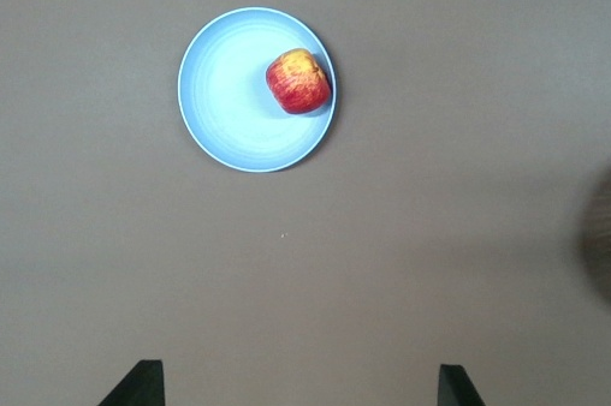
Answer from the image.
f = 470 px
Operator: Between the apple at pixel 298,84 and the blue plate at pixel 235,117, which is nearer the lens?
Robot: The apple.
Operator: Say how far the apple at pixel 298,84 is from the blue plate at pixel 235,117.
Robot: 0.122 m.
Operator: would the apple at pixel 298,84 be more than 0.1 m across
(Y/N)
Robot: N.
